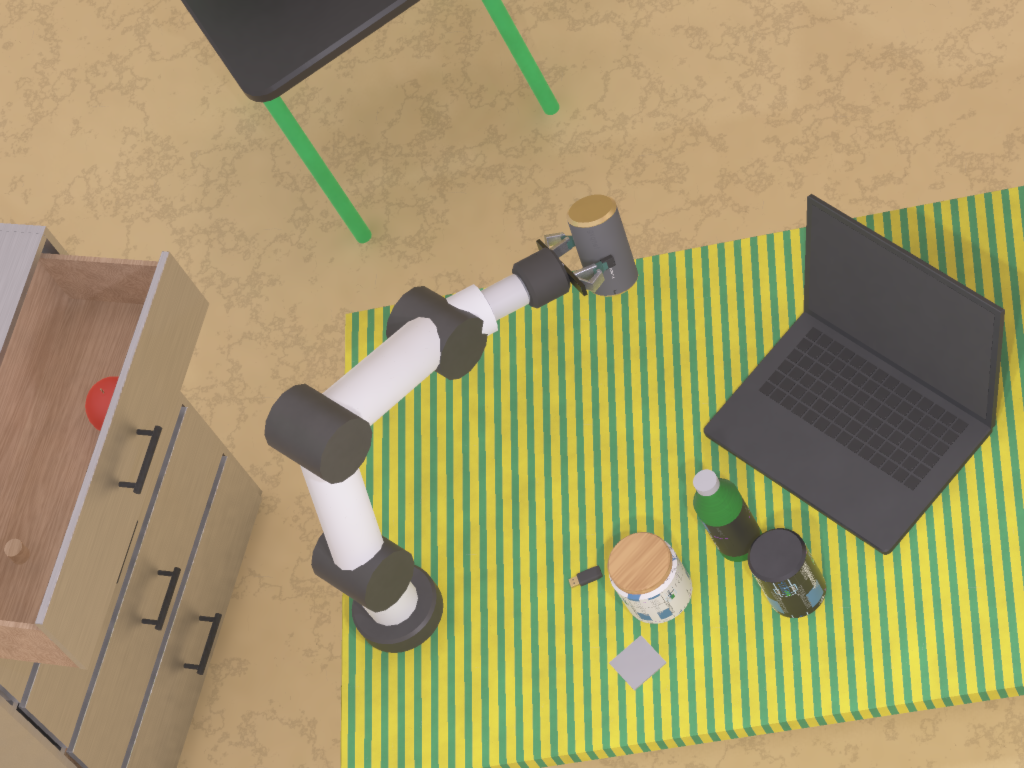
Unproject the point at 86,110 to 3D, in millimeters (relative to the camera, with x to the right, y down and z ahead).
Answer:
(-751, -483, 6179)

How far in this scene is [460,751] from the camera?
173.29 inches

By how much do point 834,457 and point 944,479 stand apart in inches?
5.85

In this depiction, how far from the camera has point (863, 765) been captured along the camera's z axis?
508.8 cm

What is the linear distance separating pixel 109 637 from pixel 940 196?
1.475 metres

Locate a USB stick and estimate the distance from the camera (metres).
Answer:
(586,577), 4.456 metres

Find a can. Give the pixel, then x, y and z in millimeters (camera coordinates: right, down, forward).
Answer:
(603,241), at (116, -181, 4454)

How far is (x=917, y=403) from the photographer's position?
442.3 cm

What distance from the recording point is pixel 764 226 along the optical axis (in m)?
5.602

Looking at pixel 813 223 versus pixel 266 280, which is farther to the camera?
pixel 266 280

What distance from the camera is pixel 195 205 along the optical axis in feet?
19.669

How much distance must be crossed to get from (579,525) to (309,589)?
1.119 metres

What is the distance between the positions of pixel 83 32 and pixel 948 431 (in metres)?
2.398

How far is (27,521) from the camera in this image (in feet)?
16.206

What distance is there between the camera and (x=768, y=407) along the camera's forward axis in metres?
4.490

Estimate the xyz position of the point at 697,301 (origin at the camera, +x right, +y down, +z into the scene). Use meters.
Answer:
(0.245, -0.109, 4.618)

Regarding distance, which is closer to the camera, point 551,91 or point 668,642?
point 668,642

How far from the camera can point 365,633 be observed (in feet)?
14.729
